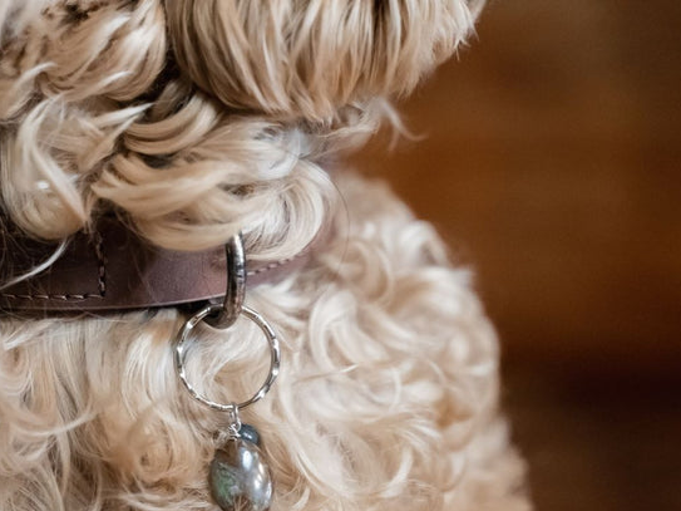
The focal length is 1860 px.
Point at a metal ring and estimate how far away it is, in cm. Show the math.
Pixel: (267, 337)
Edge pixels: (176, 352), (280, 363)
Size in pixels = √((280 - 176)² + (363 - 352)²) = 105 px
Physical size ≈ 2.3 cm
Depth = focal length × physical size / size in pixels = 1860 × 2.3 / 105 = 40.7 cm
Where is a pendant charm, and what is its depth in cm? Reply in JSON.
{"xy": [237, 438], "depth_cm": 40.3}
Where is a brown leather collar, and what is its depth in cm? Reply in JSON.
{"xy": [80, 274], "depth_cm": 40.8}
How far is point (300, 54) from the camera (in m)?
0.39
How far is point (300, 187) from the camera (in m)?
0.42
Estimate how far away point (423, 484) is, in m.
0.42
